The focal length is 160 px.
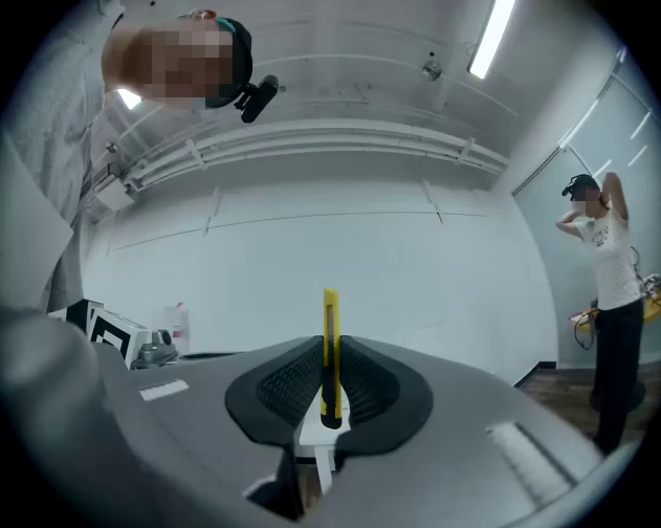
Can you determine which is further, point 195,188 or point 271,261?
point 195,188

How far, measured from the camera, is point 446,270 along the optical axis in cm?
125.2

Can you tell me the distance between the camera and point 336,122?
3.514 ft

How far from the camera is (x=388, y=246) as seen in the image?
1.33 metres

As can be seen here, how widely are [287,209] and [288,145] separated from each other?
631 millimetres

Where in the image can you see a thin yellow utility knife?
(331, 322)

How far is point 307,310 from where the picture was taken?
3.813ft

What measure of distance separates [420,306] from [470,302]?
1.851 ft

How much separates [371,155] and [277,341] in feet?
7.39

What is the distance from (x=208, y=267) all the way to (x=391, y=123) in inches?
83.21

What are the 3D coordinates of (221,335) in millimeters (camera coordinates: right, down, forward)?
(-892, 590, 1087)

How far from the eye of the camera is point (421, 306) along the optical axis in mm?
1161

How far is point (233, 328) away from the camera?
111.0 centimetres

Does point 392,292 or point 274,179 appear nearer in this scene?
point 392,292

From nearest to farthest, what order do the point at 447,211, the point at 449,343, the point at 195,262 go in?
1. the point at 449,343
2. the point at 195,262
3. the point at 447,211

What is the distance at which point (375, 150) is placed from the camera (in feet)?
4.34

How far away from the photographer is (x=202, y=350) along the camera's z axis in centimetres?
103.7

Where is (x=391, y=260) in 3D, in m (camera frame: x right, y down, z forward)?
(0.515, -0.030, 1.287)
